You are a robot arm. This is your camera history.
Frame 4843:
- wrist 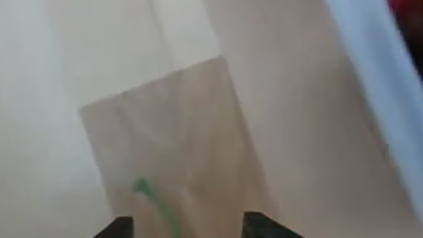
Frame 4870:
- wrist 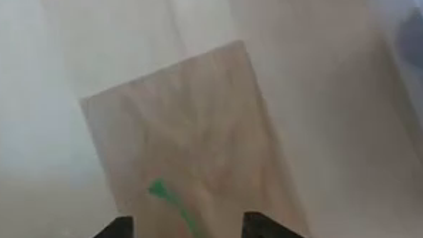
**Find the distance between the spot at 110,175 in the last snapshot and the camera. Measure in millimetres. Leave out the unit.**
120

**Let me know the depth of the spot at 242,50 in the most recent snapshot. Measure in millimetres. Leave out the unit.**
126

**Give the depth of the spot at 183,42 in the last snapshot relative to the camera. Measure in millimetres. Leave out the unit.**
125

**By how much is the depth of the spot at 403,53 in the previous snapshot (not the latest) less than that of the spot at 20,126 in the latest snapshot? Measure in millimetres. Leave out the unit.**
31

